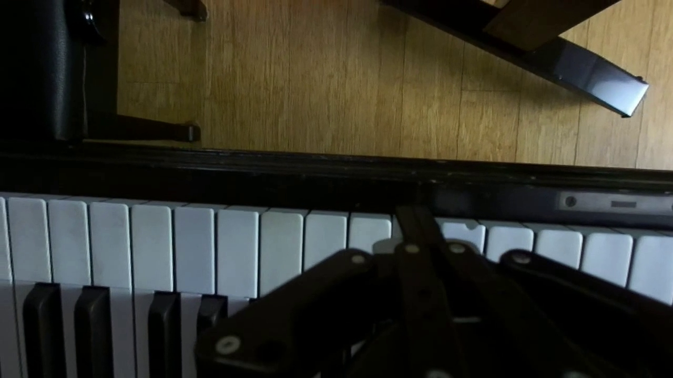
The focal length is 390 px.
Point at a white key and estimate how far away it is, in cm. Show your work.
Location: (281, 229)
Endpoints: (260, 252), (301, 253)
Span in the image = sqrt((301 - 260)^2 + (253 - 252)^2) = 41 px
Physical span: about 2.2 cm
Distance from the camera = focal length * physical span / span in the image = 390 * 2.2 / 41 = 20.9 cm
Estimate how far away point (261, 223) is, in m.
0.20
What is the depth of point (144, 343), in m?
0.22
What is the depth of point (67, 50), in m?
0.51
